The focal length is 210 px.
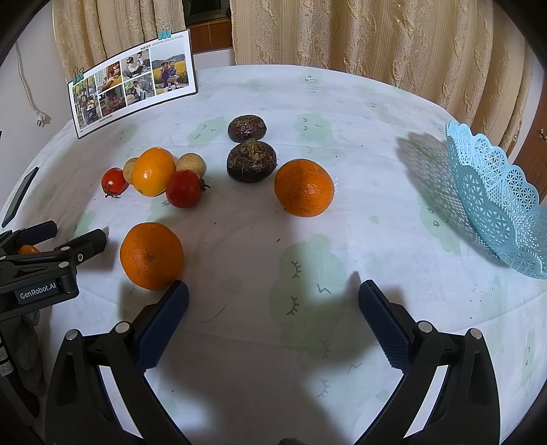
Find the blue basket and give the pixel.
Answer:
(499, 202)

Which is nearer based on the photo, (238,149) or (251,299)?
(251,299)

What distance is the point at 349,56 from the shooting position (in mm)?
423

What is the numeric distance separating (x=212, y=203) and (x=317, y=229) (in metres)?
0.080

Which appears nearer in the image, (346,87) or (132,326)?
(132,326)

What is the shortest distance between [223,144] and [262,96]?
5.95 inches

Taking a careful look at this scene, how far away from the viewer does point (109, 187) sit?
154 millimetres

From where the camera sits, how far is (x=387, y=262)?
0.403 feet

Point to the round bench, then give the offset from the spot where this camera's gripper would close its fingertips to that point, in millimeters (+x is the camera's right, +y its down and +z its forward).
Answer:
(342, 113), offset (98, -192, 123)

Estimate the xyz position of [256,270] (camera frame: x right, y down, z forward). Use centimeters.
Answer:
(-0.9, 2.7, 12.4)

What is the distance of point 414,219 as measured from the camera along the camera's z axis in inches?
5.64

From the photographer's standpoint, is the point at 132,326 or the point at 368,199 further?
the point at 368,199

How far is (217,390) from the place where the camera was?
0.082 m

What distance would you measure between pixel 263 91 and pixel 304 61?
30.0 cm

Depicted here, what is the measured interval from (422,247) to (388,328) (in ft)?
0.291

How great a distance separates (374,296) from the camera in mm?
90

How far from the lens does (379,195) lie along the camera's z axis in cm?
15.8

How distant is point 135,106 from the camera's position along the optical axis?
0.302 meters

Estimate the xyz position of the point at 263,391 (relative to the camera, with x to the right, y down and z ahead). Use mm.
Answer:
(-4, 85, 83)
